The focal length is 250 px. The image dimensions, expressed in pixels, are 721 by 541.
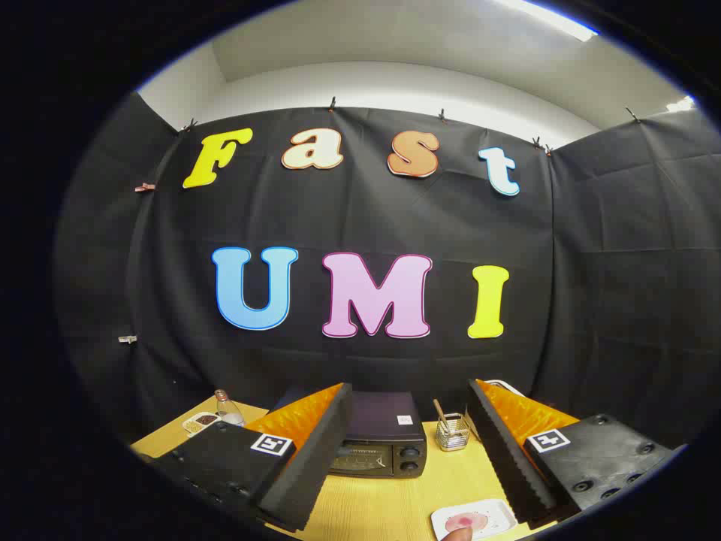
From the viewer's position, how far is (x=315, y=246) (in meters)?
0.811

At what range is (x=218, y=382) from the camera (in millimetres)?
752

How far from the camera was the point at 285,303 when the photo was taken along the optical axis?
2.591ft

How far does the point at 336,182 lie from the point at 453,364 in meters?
0.859

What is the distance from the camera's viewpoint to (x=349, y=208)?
829 mm

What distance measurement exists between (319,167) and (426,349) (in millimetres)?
844

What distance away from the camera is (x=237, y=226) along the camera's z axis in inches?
31.77

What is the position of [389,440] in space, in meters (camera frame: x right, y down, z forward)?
(0.032, 0.353, 0.344)

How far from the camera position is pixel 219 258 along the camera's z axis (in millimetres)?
794

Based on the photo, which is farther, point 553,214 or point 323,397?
point 553,214

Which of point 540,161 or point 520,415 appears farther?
point 540,161

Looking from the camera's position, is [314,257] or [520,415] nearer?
[520,415]

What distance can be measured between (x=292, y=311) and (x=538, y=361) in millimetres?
1022

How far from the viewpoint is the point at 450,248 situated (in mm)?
820

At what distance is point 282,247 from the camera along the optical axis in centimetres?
80.7

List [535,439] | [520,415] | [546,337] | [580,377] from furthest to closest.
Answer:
1. [546,337]
2. [580,377]
3. [520,415]
4. [535,439]

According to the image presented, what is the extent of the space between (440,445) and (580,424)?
26.38 inches

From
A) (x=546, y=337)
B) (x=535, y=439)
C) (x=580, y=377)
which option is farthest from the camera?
(x=546, y=337)

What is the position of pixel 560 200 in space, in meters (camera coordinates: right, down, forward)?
(0.894, -0.397, 0.815)

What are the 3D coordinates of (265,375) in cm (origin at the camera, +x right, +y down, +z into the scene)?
(-36.1, 41.4, 76.3)

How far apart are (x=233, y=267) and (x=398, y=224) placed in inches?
23.86

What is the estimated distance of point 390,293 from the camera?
80.0 cm

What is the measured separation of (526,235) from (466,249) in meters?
0.311
